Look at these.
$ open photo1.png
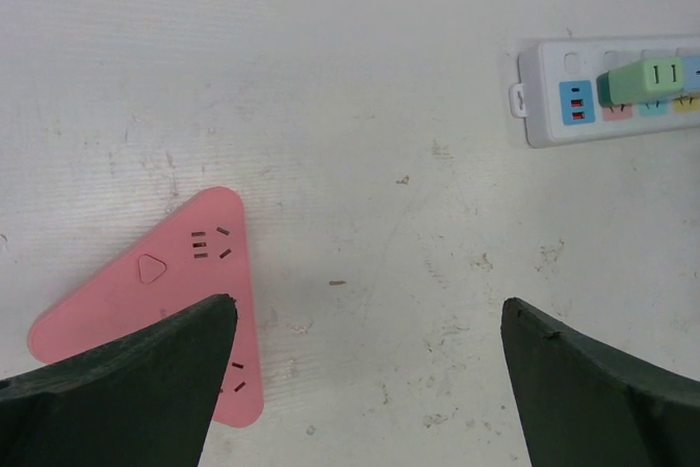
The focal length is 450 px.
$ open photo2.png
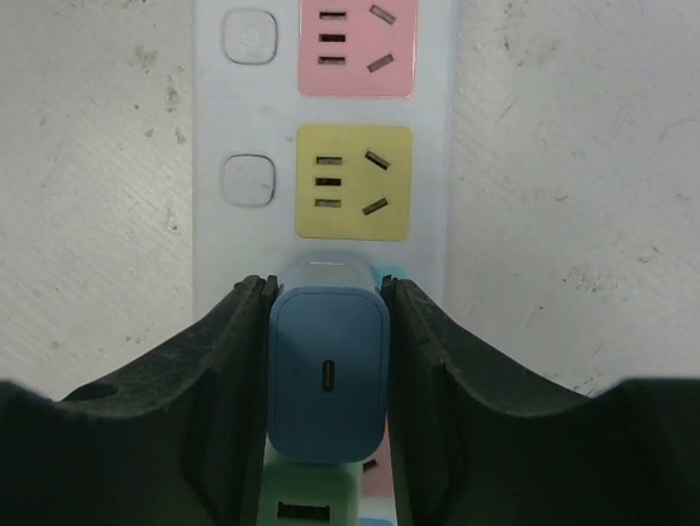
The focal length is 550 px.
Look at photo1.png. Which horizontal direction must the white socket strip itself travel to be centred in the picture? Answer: Left
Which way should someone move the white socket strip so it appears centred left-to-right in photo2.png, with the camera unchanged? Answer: Right
